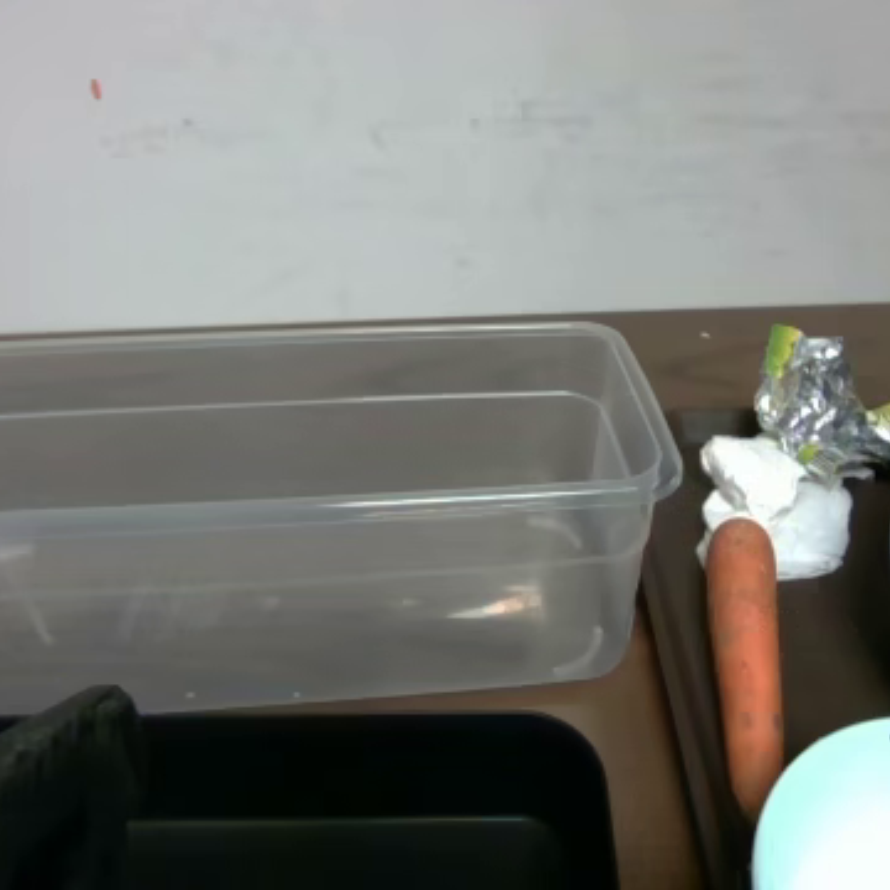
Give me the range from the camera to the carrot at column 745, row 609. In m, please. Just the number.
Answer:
0.309
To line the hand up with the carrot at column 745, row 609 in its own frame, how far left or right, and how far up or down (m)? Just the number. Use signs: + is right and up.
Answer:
(+0.084, -0.120)
